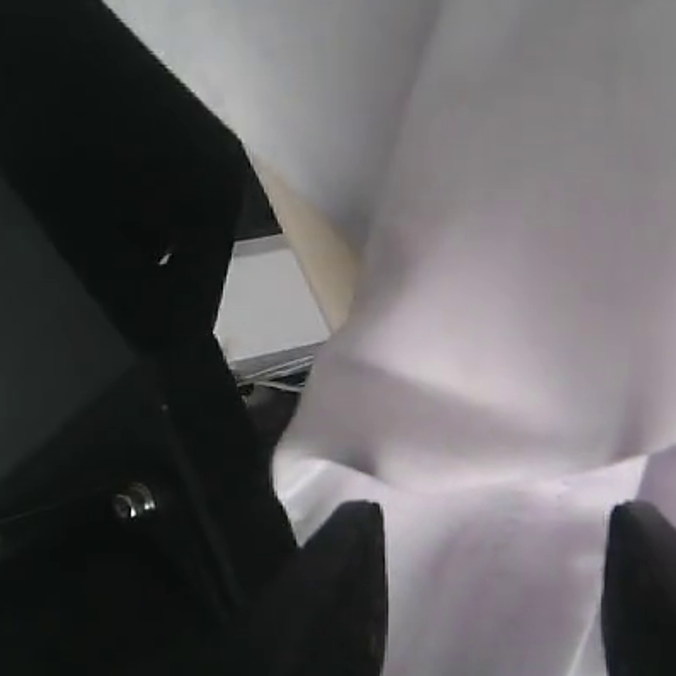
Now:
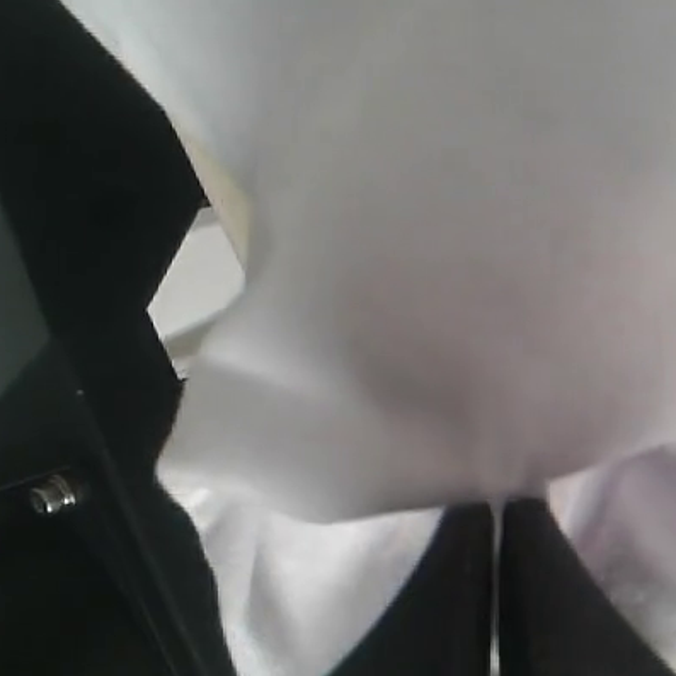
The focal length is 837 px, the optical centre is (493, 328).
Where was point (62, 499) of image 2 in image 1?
[143, 505]
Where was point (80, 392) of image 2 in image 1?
[161, 406]
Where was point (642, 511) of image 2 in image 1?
out of view
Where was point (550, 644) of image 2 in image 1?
on the gripper
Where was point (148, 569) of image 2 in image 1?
[219, 568]
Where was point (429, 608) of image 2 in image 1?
on the gripper
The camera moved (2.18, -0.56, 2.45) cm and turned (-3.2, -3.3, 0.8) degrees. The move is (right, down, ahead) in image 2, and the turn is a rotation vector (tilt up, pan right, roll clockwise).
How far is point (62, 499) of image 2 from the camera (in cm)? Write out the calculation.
Same point in image 1: (143, 505)
Lens distortion: small
Corrected for the turn = (143, 505) rotated by (3.2, 3.3, -0.8) degrees = (204, 458)
Shift in x = 204 - 62 = 142 px
Pixels from centre = 204 - 493 = -289 px
Depth = (focal length · move right - pixels from centre · move ahead) / shift = (837 · 2.18 - (-289) · 2.45) / 142 = (1824.66 - (-708.05)) / 142 = 2532.71 / 142 = 17.8 cm
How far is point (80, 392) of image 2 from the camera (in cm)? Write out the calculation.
Same point in image 1: (161, 406)
Lens distortion: small
Corrected for the turn = (161, 406) rotated by (3.2, 3.3, -0.8) degrees = (217, 362)
Shift in x = 217 - 80 = 137 px
Pixels from centre = 217 - 493 = -276 px
Depth = (focal length · move right - pixels from centre · move ahead) / shift = (837 · 2.18 - (-276) · 2.45) / 137 = (1824.66 - (-676.2)) / 137 = 2500.86 / 137 = 18.3 cm
